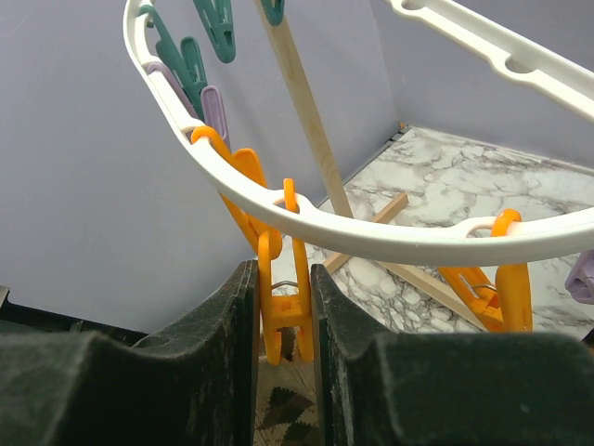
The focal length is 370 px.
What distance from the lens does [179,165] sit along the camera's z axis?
0.614 meters

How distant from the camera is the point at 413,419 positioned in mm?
29

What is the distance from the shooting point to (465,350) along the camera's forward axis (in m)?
0.032

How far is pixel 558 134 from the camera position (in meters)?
0.604

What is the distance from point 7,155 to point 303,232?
53.3 cm

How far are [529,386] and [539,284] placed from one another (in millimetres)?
562

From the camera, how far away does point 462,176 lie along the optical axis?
679 millimetres

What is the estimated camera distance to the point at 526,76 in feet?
0.439

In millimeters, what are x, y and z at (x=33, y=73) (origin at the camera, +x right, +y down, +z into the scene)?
(-338, -193, 456)

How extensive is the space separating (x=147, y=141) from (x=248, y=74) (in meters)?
0.204

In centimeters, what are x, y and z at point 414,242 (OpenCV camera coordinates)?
(3.3, 0.5, 10.4)

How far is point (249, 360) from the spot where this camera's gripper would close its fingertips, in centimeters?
4.4

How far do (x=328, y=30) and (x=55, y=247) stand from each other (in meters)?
0.596

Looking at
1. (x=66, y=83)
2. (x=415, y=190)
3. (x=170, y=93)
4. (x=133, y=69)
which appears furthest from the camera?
(x=415, y=190)

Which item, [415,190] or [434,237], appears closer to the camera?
[434,237]

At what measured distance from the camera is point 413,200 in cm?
68.5

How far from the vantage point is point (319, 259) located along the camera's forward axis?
0.673 m

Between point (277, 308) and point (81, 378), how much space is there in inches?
4.19

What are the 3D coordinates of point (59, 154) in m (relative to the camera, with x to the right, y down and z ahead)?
(-0.339, -0.100, 0.508)

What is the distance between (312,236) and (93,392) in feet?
0.283

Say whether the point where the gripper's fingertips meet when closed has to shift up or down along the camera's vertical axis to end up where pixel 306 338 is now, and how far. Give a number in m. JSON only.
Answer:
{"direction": "down", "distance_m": 0.024}

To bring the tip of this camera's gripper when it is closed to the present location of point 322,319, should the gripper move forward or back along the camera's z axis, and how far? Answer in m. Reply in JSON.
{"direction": "back", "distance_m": 0.060}

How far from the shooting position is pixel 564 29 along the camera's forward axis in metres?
0.499

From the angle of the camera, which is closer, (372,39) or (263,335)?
(263,335)

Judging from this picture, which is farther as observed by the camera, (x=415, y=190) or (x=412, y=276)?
(x=415, y=190)

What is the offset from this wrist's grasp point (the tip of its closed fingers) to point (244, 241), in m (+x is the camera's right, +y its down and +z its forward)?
(-0.109, 0.013, 0.611)

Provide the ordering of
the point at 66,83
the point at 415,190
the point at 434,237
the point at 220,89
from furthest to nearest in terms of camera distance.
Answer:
the point at 415,190 → the point at 220,89 → the point at 66,83 → the point at 434,237
